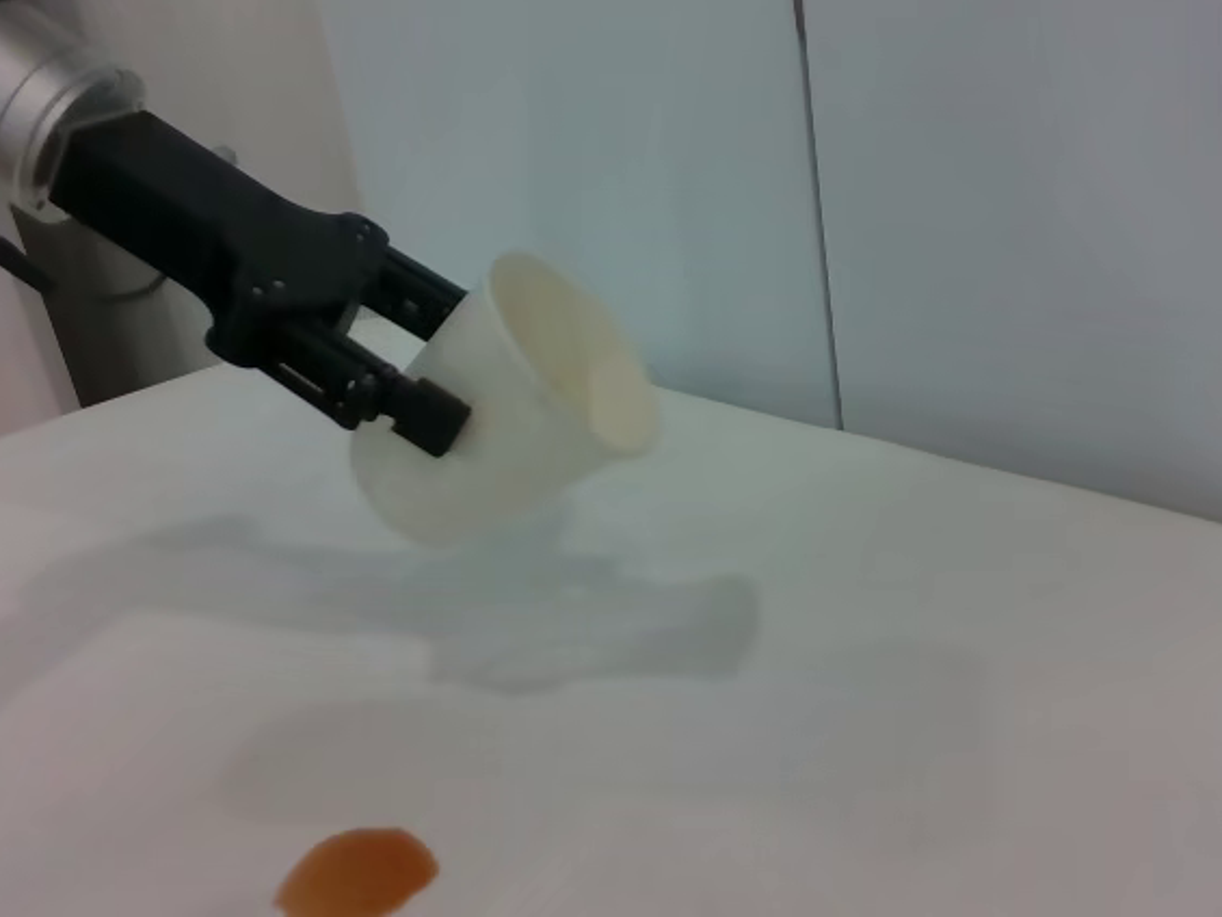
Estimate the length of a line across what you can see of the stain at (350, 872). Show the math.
Physical size ≈ 4.4 cm
Opposite edges: (290, 872), (437, 872)
Size in pixels = 437 - 290 = 147 px
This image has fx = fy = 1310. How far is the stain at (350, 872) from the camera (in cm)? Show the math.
Depth = focal length × physical size / size in pixels = 1310 × 4.4 / 147 = 39.2 cm
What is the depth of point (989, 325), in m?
0.533
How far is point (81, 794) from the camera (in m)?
0.433
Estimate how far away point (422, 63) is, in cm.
77.3
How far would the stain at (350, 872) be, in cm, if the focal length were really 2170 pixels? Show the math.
Depth = focal length × physical size / size in pixels = 2170 × 4.4 / 147 = 65.0 cm
